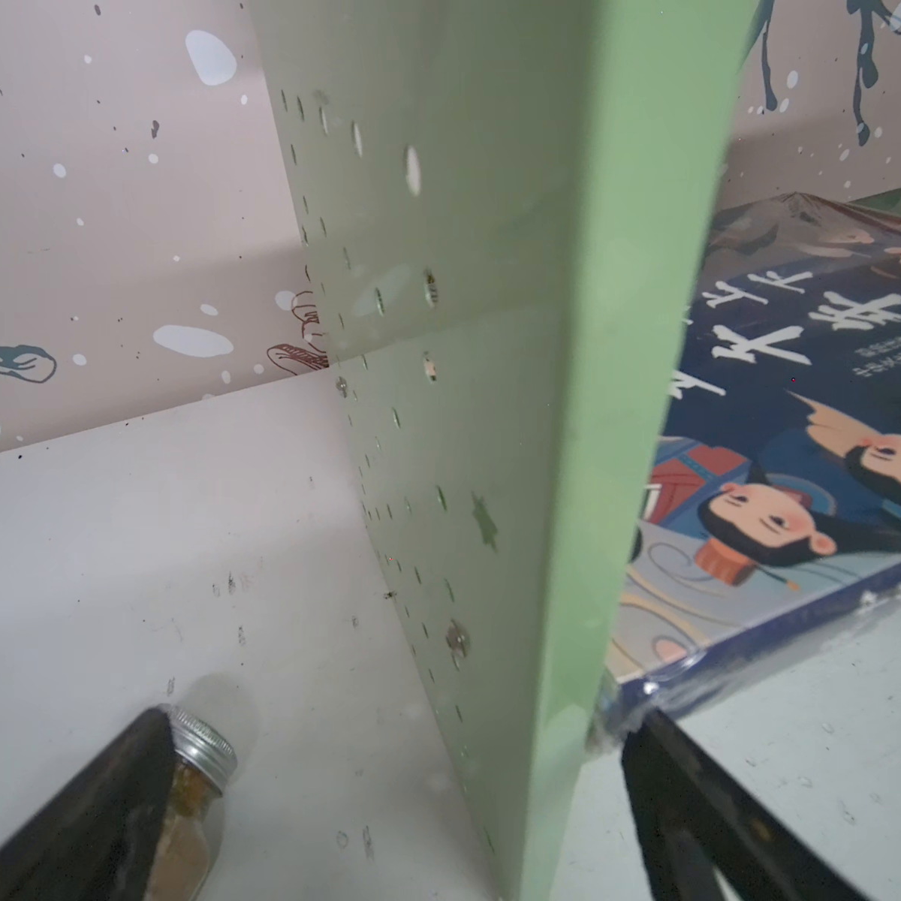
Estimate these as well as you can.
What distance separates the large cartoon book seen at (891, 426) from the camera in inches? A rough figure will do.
5 inches
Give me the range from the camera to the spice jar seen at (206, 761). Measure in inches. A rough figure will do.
8 inches
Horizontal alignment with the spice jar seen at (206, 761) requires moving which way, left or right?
left
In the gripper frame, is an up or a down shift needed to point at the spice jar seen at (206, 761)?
down
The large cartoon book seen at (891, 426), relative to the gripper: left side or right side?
right
